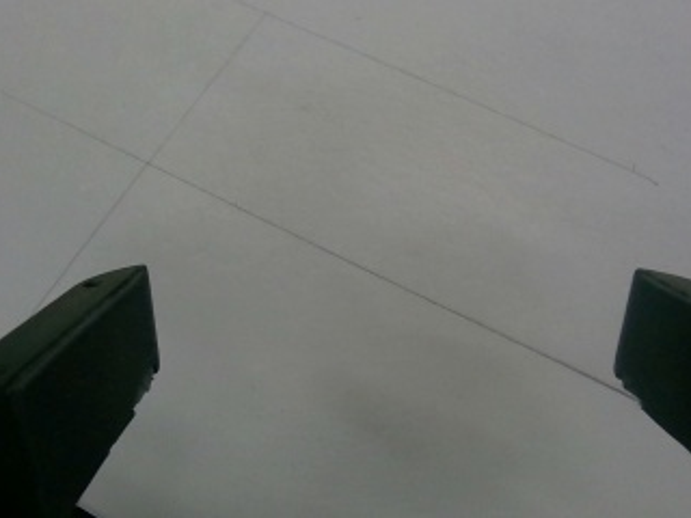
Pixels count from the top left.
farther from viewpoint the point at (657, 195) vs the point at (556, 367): point at (657, 195)
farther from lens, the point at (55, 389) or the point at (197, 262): point at (197, 262)
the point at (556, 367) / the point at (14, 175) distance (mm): 214
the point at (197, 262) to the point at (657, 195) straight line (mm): 190
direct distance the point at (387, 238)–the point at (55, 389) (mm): 133
